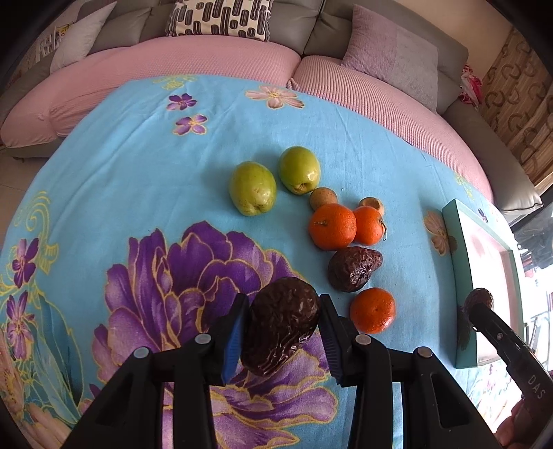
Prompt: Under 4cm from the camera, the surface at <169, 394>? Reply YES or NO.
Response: NO

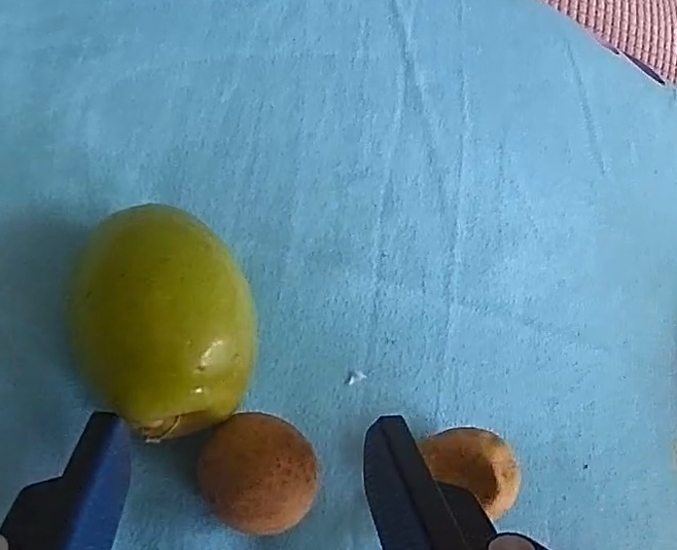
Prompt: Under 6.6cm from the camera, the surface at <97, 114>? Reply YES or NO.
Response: NO

